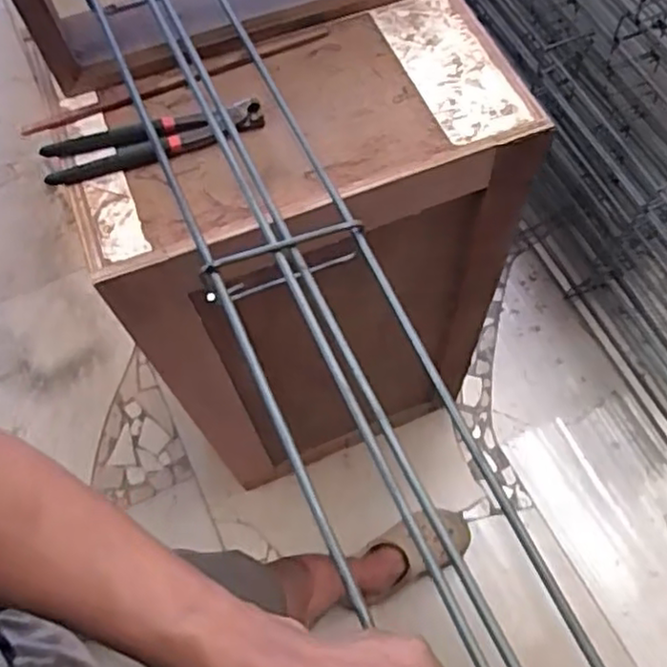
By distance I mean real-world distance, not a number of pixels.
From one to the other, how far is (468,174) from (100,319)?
1.182 m

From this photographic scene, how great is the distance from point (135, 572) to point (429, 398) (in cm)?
114.9

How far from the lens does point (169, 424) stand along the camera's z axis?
5.176 ft

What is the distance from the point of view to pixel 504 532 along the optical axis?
1403 millimetres

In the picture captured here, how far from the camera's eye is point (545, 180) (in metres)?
1.568

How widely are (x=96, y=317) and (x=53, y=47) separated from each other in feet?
3.422

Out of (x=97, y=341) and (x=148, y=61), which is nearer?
(x=148, y=61)

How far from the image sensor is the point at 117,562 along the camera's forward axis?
35.3 centimetres

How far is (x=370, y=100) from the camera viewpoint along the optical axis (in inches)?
28.46

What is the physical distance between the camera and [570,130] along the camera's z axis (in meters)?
1.382

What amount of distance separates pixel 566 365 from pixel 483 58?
0.960 meters

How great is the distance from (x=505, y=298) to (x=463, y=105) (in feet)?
3.177

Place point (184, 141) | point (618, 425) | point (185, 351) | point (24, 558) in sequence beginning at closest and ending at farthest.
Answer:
point (24, 558)
point (184, 141)
point (185, 351)
point (618, 425)

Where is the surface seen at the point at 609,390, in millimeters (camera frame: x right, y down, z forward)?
(634, 130, 1508)

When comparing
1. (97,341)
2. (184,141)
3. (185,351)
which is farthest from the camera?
(97,341)

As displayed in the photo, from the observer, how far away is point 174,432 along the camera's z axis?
1573mm

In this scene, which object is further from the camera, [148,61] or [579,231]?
[579,231]

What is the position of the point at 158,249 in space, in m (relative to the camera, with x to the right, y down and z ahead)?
(-0.164, -0.081, 0.655)

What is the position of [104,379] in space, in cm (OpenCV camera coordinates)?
(-52.3, 10.1, 162.2)

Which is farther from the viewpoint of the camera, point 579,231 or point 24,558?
point 579,231

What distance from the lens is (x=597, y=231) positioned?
1.635 meters

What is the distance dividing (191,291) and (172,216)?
0.080m

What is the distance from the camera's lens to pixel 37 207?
6.140 ft
